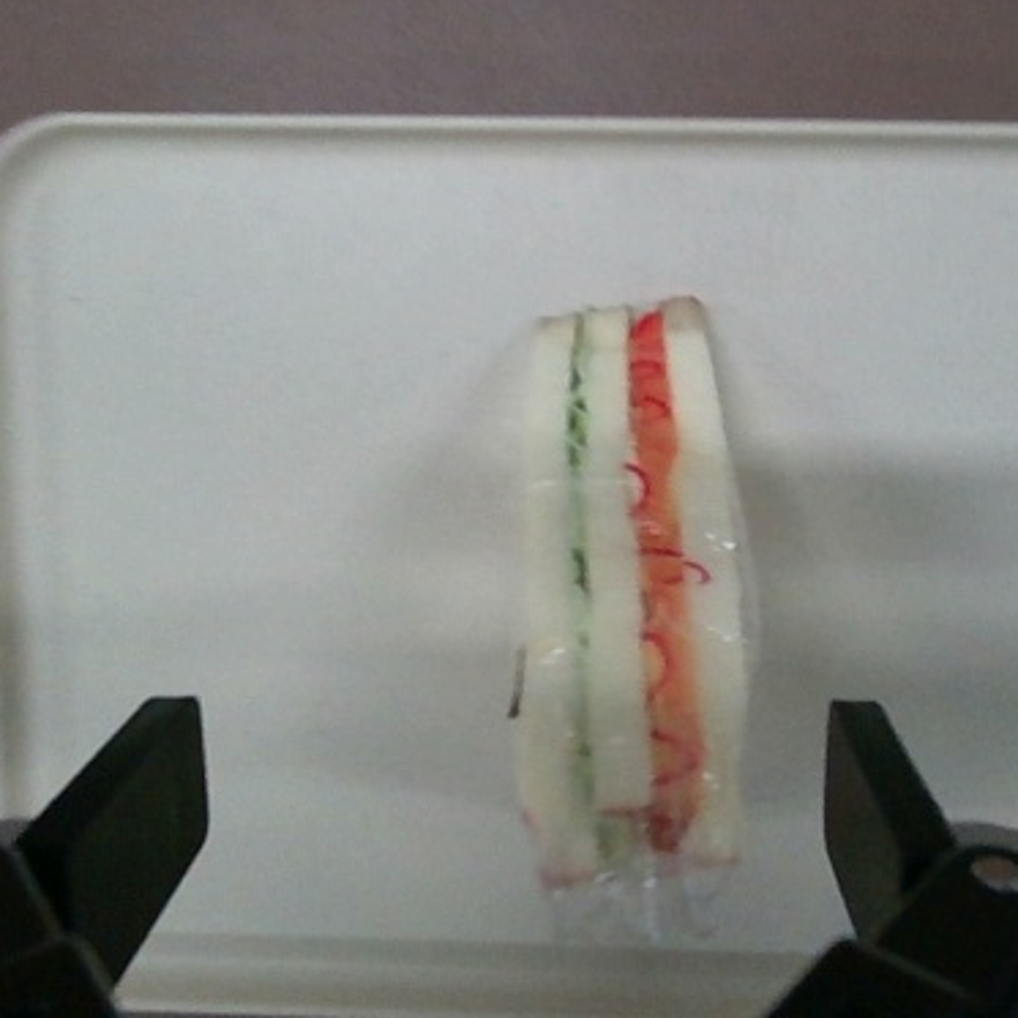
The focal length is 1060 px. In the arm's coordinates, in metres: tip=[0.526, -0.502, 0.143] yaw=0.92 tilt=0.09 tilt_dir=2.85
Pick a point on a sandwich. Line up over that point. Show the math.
Sandwich: at (637, 593)
Where the gripper would land: (558, 580)
Error right in the picture ≈ 0.018 m
Error up in the picture ≈ -0.002 m
Picture right, in the arm's axes = (cos(yaw), sin(yaw)) = (cos(0.92), sin(0.92)) = (0.606, 0.796)
Picture up, in the arm's axes = (-sin(yaw), cos(yaw)) = (-0.796, 0.606)
Move = error right * picture right + error up * picture up = 0.018 * (0.606, 0.796) + (-0.002) * (-0.796, 0.606) = (0.012, 0.013) m
Goal = tip + move = (0.526, -0.502) + (0.012, 0.013) = (0.538, -0.489) m
Length of the move = sqrt(0.012^2 + 0.013^2) = 0.018 m
Lined up before moving (within 0.02 m)? 0.018 < 0.02, so yes
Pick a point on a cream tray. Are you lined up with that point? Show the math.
Cream tray: at (216, 394)
Where the gripper would land: (558, 580)
Error right in the picture ≈ -0.101 m
Error up in the picture ≈ 0.037 m
Picture right, in the arm's axes = (cos(yaw), sin(yaw)) = (cos(0.92), sin(0.92)) = (0.606, 0.796)
Picture up, in the arm's axes = (-sin(yaw), cos(yaw)) = (-0.796, 0.606)
Move = error right * picture right + error up * picture up = -0.101 * (0.606, 0.796) + 0.037 * (-0.796, 0.606) = (-0.091, -0.058) m
Goal = tip + move = (0.526, -0.502) + (-0.091, -0.058) = (0.435, -0.560) m
Length of the move = sqrt((-0.091)^2 + (-0.058)^2) = 0.108 m
Lined up (within 0.02 m)? 0.108 >= 0.02, so no
